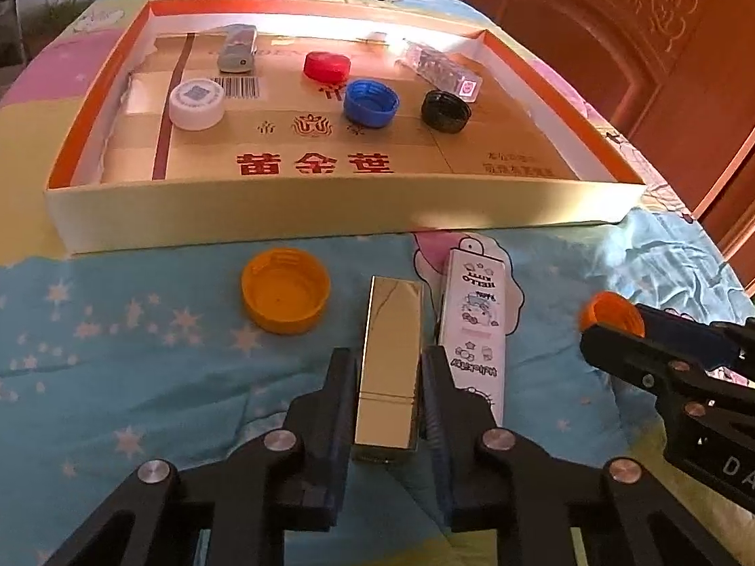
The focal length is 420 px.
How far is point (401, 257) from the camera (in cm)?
17.0
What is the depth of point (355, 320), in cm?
14.6
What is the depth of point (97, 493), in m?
0.081
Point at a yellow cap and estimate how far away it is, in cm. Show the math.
Location: (283, 282)
Edge pixels: (241, 291), (329, 291)
Apparent size = 329 − 241 = 88 px
True size ≈ 3.0 cm
Depth = focal length × true size ÷ apparent size = 420 × 3.0 ÷ 88 = 14.3 cm
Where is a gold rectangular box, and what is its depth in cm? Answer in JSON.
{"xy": [385, 401], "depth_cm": 11.3}
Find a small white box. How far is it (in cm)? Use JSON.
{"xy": [471, 318], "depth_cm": 14.8}
